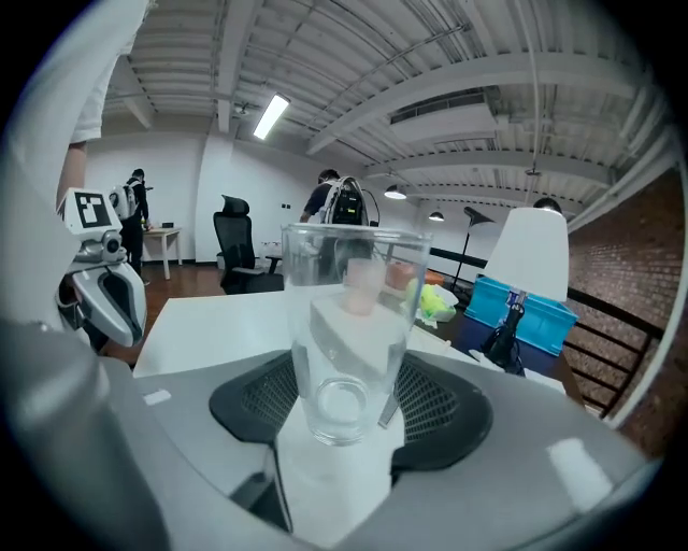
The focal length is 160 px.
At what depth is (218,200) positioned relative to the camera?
8.815 feet

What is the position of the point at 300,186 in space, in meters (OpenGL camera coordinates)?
(-1.108, 2.064, -3.653)

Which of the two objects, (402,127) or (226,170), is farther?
(226,170)

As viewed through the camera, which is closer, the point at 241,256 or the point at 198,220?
the point at 241,256

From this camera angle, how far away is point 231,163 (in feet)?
8.481

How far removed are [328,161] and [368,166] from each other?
128.5 cm

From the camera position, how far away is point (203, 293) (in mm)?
1865

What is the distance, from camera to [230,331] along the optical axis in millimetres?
285

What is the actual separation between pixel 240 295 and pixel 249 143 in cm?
395.7

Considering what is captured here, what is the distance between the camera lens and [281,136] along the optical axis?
2.947m

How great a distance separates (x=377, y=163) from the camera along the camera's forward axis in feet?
13.293

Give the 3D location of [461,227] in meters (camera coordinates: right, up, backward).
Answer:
(3.692, 1.380, -4.456)

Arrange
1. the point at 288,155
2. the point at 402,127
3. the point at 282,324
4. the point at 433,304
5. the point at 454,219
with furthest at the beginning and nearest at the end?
1. the point at 454,219
2. the point at 288,155
3. the point at 402,127
4. the point at 433,304
5. the point at 282,324

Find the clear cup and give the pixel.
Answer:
(346, 335)

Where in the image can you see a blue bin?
(546,323)

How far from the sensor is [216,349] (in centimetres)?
23.1

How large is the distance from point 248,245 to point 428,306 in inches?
63.13

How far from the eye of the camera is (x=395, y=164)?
3685 millimetres

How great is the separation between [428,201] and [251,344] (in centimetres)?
641.2
